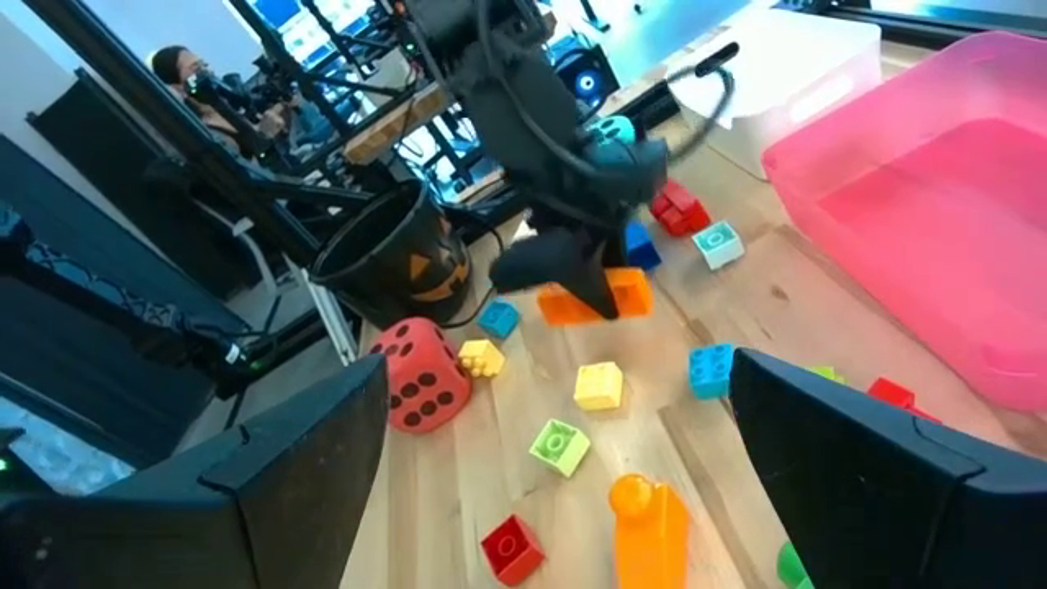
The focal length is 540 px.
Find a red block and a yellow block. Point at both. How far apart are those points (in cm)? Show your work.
Red block: pixel (511, 547), depth ≈ 36.5 cm
Yellow block: pixel (597, 385), depth ≈ 42.3 cm
Difference across the image ≈ 12.2 cm
Depth difference = 42.3 − 36.5 = 5.8 cm
Distance = √(difference across the image² + depth difference²) = √(12.2² + 5.8²) = 13.5 cm
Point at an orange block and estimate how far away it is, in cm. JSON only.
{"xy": [651, 521], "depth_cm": 30.3}
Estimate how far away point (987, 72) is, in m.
0.40
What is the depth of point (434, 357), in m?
0.49
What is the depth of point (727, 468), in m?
0.34
